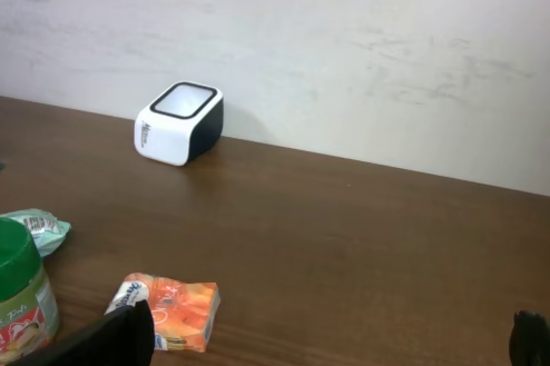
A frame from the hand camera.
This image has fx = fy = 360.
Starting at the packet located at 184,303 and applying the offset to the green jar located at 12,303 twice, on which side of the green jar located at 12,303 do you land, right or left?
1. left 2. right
1
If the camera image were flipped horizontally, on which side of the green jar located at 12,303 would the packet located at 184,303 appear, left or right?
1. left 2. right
1
